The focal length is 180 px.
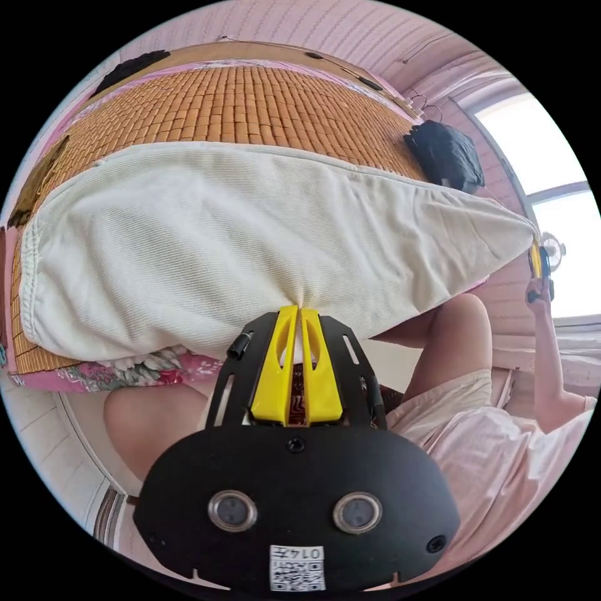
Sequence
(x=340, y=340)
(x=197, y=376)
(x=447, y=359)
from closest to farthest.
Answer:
(x=340, y=340)
(x=197, y=376)
(x=447, y=359)

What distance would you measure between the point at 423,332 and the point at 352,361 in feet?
1.435

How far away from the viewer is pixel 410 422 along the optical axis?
229 mm

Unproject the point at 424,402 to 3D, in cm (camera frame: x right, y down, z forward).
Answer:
(22.3, 17.3, 24.7)

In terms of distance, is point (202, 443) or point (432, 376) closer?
point (202, 443)

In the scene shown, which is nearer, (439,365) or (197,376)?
(197,376)

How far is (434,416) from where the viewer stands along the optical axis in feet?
0.687

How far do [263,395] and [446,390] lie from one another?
0.344 metres

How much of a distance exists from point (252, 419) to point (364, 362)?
0.187 ft

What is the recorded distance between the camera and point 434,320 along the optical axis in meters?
0.370

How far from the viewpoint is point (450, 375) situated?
0.830 feet

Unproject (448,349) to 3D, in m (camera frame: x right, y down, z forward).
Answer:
(0.311, 0.091, 0.292)

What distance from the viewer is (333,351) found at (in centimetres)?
8.7

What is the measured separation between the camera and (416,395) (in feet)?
0.919

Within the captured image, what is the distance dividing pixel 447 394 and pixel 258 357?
342 millimetres

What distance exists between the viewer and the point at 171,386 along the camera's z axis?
0.595ft

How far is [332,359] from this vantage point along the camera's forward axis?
8.3 cm

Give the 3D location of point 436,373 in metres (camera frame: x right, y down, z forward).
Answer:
(0.268, 0.133, 0.279)

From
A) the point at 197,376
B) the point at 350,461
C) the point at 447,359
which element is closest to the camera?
the point at 350,461

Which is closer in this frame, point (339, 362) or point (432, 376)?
point (339, 362)

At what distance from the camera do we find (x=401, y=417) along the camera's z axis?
259 millimetres

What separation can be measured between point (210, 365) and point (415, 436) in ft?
1.056

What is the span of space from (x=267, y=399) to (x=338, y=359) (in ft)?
0.126
